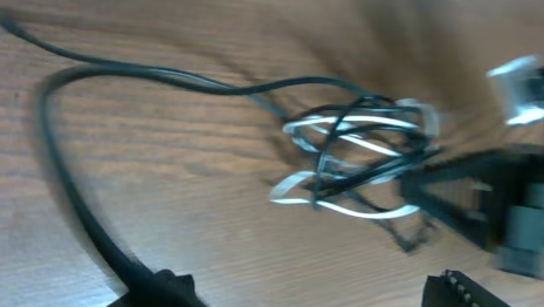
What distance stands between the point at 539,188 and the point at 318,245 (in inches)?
8.51

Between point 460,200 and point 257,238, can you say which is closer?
point 460,200

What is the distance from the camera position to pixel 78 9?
12.03 inches

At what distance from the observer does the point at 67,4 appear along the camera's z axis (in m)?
0.303

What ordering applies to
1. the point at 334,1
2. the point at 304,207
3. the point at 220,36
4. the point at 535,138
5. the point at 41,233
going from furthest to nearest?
the point at 535,138, the point at 334,1, the point at 304,207, the point at 220,36, the point at 41,233

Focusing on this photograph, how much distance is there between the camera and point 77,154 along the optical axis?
0.982ft

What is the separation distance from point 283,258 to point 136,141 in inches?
6.71

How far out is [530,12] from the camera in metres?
0.583

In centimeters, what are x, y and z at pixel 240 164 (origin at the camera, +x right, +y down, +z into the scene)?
(-2.8, 1.0, 35.3)

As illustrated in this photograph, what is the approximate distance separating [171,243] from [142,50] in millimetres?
160

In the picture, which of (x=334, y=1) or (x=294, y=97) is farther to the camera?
(x=334, y=1)

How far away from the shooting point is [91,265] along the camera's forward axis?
0.978ft

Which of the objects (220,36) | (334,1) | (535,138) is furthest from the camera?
(535,138)

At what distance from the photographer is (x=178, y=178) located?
12.96 inches

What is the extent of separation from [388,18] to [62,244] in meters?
0.401

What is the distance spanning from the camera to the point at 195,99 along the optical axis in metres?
0.340

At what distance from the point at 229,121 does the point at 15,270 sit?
192 millimetres

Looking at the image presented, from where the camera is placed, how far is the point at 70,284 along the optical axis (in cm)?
29.2

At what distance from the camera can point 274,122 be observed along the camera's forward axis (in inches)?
14.60

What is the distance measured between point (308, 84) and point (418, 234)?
22.6 centimetres

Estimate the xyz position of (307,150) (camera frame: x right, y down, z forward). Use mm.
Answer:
(36, -3, 384)

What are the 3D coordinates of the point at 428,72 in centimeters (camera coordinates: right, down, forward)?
(20.0, -10.4, 46.9)

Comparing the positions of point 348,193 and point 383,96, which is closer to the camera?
point 348,193
